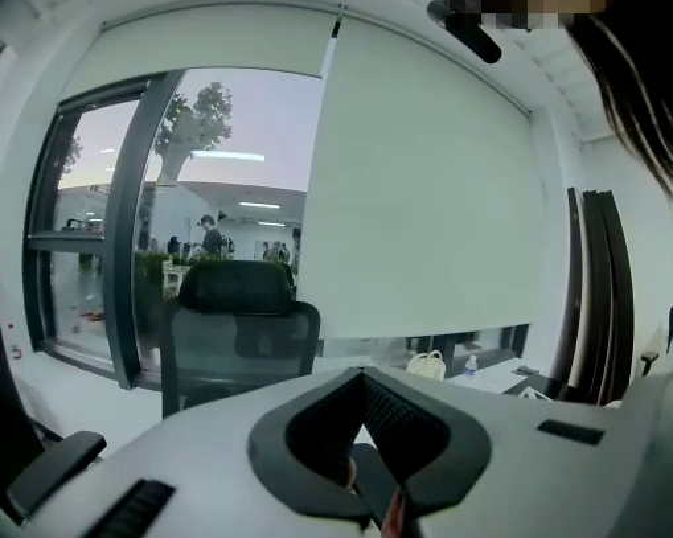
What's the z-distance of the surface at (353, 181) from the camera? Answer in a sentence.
The distance from the camera to the surface at (353, 181) is 0.766 metres.

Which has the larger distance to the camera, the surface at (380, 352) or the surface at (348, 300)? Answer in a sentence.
From the camera's viewpoint, the farther of the surface at (380, 352) and the surface at (348, 300) is the surface at (380, 352).

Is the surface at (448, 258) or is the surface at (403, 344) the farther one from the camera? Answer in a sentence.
Seen from the camera, of the surface at (448, 258) and the surface at (403, 344) the further one is the surface at (403, 344).

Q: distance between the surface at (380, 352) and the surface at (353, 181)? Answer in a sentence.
The real-world distance between the surface at (380, 352) and the surface at (353, 181) is approximately 0.986 metres.

